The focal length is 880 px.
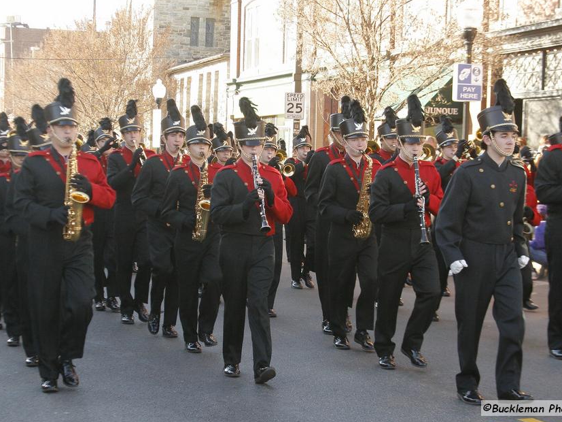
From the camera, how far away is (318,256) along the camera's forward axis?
1021cm

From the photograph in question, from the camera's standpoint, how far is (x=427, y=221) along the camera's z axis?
8.77m

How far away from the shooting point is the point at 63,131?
7.47 meters

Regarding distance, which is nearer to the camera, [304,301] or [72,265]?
[72,265]

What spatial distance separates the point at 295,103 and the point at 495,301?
18.2 m

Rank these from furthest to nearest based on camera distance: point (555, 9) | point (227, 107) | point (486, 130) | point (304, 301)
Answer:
point (227, 107) → point (555, 9) → point (304, 301) → point (486, 130)

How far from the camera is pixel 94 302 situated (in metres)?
12.3

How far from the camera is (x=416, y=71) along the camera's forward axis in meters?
22.4

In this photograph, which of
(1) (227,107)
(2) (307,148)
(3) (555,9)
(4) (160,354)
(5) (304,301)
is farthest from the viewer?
(1) (227,107)

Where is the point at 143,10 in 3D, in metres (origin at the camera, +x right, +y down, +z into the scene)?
(-7.88, -11.43, 50.32)

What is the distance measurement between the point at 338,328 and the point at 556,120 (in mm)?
13488

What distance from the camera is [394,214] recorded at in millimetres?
8250

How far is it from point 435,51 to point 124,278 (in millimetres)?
13645

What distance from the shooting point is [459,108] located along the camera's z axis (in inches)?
970

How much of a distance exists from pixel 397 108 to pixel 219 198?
1572 centimetres

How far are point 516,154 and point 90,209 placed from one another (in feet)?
19.9

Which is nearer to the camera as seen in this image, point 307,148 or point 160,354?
point 160,354

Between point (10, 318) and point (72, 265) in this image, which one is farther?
point (10, 318)

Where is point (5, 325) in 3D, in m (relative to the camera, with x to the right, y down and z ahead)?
(-3.24, 1.34, 10.35)

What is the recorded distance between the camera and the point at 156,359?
8.70 m

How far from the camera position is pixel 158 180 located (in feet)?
33.3

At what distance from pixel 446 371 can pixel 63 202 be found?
12.4 feet

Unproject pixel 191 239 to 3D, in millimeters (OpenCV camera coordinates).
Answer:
(-934, 301, 9181)
